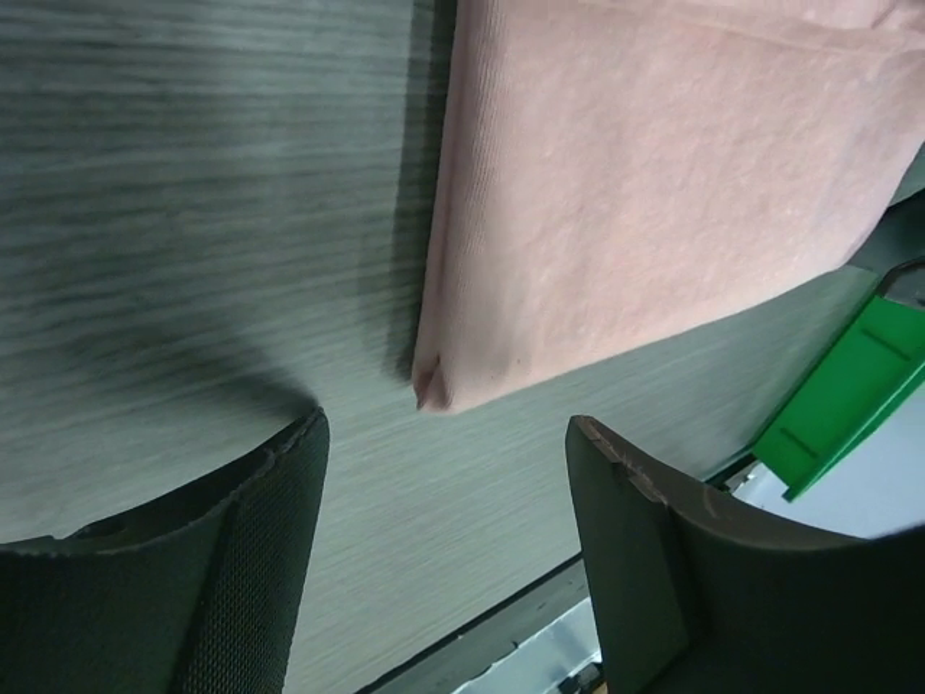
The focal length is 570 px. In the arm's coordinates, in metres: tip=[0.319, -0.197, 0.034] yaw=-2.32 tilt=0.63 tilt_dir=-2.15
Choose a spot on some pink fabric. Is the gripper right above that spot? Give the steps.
Pink fabric: pixel (659, 162)
Where the gripper would land: (435, 402)
Gap right in the picture: about 0.068 m
Gap up in the picture: about 0.051 m
Picture right, in the arm's axes = (cos(yaw), sin(yaw)) = (cos(-2.32), sin(-2.32)) = (-0.681, -0.732)
Picture up, in the arm's axes = (-sin(yaw), cos(yaw)) = (0.732, -0.681)
Move = gap right * picture right + gap up * picture up = 0.068 * (-0.681, -0.732) + 0.051 * (0.732, -0.681) = (-0.009, -0.085) m
New position = tip + move = (0.319, -0.197) + (-0.009, -0.085) = (0.310, -0.282) m
Length of the move = sqrt((-0.009)^2 + (-0.085)^2) = 0.085 m
Lined up (within 0.02 m)? 0.085 >= 0.02, so no
